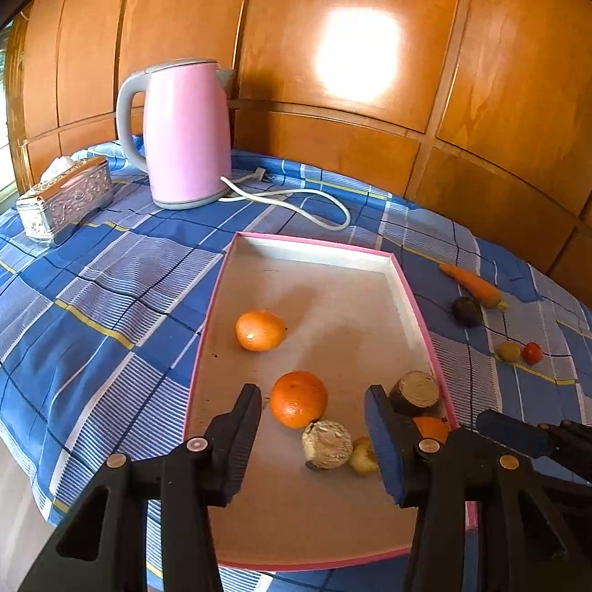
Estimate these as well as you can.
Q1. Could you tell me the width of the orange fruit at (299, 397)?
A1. 1.5 in

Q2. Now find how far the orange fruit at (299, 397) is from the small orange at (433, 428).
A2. 3.8 in

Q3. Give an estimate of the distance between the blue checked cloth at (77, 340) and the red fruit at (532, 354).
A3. 20.2 in

